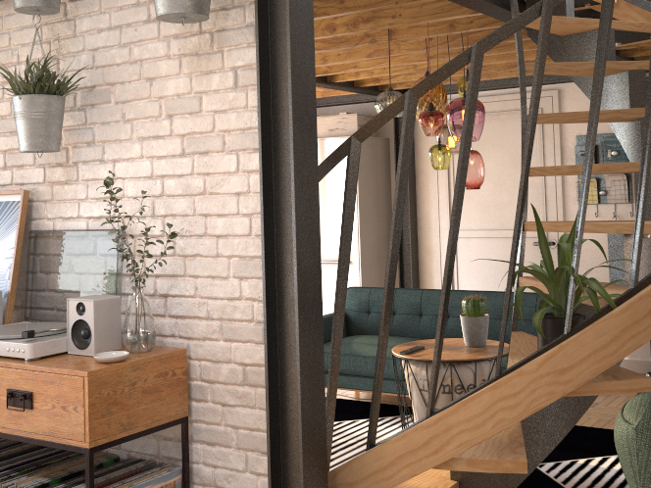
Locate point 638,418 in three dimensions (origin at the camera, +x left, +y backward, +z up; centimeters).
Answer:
(-132, -367, -73)

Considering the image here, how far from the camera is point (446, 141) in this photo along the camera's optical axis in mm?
5086

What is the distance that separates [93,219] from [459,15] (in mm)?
2148

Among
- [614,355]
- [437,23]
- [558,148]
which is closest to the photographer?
[614,355]

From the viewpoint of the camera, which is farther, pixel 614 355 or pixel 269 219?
pixel 269 219

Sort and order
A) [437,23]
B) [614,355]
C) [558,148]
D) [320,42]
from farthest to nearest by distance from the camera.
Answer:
[558,148] > [320,42] > [437,23] > [614,355]

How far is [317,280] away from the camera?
2.79m

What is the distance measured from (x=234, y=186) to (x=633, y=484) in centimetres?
220

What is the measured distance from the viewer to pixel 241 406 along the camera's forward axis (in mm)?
2992

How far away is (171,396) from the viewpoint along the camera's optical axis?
302 cm

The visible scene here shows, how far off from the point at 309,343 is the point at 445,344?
238 centimetres

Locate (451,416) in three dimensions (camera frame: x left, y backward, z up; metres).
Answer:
(-0.39, -2.70, -0.52)

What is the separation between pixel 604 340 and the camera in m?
2.60

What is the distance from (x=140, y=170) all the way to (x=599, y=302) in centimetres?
168

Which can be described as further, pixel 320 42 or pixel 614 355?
pixel 320 42

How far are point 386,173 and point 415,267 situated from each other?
2.94ft

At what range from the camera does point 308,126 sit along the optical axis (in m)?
2.75

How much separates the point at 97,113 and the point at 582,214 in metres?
1.84

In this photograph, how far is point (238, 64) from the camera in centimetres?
291

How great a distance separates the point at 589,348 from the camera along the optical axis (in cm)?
260

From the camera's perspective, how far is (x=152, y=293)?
320cm

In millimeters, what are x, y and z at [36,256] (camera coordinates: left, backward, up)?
(1144, -3532, -44)

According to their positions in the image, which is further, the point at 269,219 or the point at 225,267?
the point at 225,267
